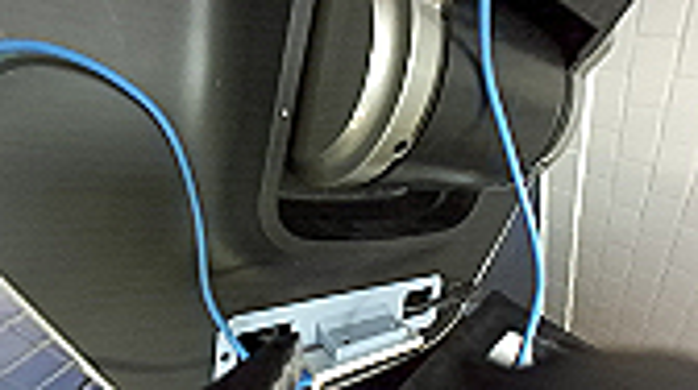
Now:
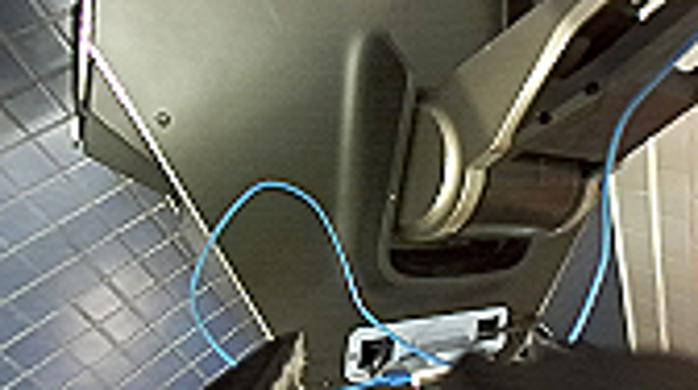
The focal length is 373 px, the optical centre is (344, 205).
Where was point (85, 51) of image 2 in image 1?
out of view
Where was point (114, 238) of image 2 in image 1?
out of view
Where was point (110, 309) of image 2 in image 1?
out of view
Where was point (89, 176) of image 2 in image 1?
out of view
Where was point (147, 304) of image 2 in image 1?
out of view
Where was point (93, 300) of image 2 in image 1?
out of view
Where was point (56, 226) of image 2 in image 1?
out of view
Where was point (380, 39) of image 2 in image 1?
out of view
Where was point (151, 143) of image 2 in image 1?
out of view
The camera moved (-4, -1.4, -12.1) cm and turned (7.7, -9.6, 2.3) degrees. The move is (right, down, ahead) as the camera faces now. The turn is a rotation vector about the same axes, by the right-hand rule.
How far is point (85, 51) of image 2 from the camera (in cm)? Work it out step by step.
Same point in image 1: out of view, so can't triangulate
Depth by eye ≈ 23.1 cm
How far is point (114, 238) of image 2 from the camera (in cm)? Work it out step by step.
Same point in image 1: out of view, so can't triangulate
Depth by eye ≈ 54.2 cm
